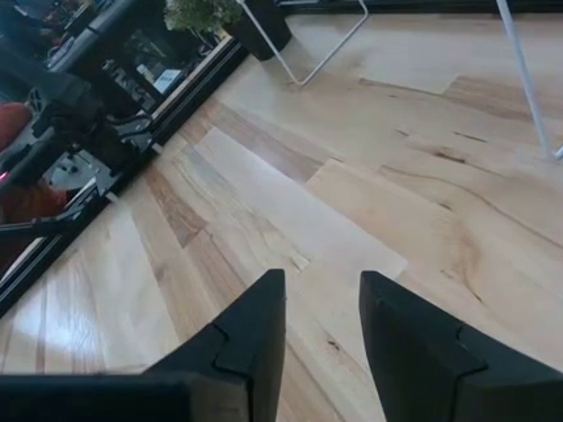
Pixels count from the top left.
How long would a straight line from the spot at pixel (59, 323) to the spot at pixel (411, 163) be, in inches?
18.9
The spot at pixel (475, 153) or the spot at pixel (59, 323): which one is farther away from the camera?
spot at pixel (59, 323)
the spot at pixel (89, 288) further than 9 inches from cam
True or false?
True
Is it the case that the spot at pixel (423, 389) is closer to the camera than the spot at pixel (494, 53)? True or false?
True
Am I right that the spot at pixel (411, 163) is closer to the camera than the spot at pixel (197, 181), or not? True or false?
True
